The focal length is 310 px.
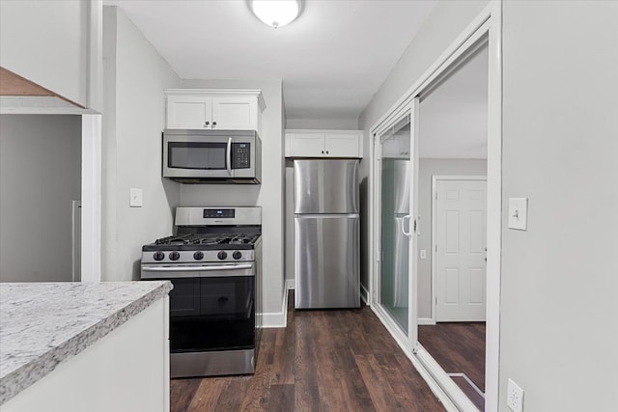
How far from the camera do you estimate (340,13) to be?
2088 millimetres

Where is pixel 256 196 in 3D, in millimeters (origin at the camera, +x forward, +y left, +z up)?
(3225, 543, 100)

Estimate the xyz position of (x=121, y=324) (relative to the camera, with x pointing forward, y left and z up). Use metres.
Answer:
(0.78, 0.47, -0.30)

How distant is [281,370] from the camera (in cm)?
230

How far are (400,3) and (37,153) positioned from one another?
265cm

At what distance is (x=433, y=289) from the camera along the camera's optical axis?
14.4ft

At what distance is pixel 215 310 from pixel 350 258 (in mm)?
1874

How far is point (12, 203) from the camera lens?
6.91ft

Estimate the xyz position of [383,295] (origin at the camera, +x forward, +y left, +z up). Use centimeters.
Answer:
(335, -80, -96)

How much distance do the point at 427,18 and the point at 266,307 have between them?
2.80 m

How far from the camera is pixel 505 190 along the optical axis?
1312 mm

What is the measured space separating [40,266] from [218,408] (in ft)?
5.32

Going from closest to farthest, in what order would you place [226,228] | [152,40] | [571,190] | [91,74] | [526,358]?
[91,74] → [571,190] → [526,358] → [152,40] → [226,228]

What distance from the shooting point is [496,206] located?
4.47 feet

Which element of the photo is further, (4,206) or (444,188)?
(444,188)

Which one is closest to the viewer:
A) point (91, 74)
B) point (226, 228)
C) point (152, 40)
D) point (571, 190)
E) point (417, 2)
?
point (91, 74)

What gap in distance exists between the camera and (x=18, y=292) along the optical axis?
0.95m

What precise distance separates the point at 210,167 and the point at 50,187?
1135mm

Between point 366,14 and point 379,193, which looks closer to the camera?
point 366,14

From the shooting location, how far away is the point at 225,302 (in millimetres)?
2262

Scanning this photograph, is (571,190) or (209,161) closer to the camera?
(571,190)

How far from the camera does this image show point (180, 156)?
8.99 ft

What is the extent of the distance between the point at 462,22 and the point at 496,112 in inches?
25.6
